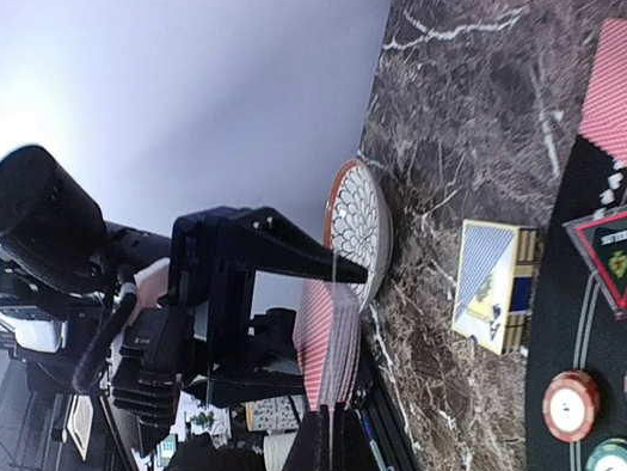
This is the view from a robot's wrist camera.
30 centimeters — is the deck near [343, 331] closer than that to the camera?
Yes
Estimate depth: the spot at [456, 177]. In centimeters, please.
Approximately 35.2 centimeters
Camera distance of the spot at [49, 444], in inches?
Approximately 145.4 inches
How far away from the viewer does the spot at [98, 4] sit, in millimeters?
Approximately 450 millimeters
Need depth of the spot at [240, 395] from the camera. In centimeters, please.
Approximately 21.9 centimeters
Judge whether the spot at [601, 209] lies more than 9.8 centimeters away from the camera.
Yes
